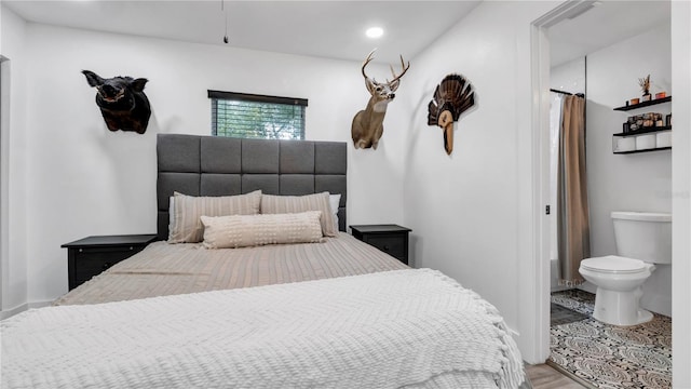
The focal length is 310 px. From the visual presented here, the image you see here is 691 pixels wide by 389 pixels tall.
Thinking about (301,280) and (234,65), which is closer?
(301,280)

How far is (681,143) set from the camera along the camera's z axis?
1.29m

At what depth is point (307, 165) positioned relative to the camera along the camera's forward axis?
10.8ft

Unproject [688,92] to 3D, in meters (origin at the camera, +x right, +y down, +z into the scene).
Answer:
(1.39, -0.41, 1.27)

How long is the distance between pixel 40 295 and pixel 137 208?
1.07m

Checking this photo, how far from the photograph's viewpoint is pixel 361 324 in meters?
0.97

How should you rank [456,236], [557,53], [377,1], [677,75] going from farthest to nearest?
[557,53]
[456,236]
[377,1]
[677,75]

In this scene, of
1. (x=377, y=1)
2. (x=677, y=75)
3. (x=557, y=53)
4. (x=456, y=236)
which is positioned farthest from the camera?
(x=557, y=53)

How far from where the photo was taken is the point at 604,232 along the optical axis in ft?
10.8

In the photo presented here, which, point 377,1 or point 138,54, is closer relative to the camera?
point 377,1

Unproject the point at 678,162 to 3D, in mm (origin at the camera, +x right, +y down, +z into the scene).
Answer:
(1381, -132, 1304)

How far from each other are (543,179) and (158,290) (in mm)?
2259

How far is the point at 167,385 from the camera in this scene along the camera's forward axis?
0.76 meters

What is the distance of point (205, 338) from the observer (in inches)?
34.5

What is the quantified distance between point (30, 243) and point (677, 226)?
4.36 metres

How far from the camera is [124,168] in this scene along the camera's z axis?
9.54 feet

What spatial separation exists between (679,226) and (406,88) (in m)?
2.77

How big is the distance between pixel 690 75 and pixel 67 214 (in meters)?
4.20

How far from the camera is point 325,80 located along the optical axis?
3.43 metres

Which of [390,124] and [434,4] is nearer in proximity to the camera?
[434,4]

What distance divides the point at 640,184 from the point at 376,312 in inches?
131

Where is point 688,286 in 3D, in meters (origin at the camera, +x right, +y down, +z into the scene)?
(1.41, 0.38, 1.29)

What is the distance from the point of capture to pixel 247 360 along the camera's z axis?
2.70 ft
